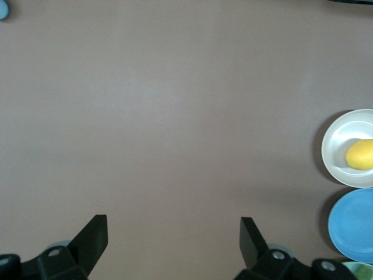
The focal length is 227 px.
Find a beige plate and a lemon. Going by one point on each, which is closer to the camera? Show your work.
Beige plate: pixel (335, 146), depth ≈ 57.6 cm
Lemon: pixel (361, 154), depth ≈ 51.8 cm
Depths: 51.8 < 57.6
Closer to the camera: lemon
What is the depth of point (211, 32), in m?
0.594
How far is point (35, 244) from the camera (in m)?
0.684
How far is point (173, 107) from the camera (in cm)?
61.9
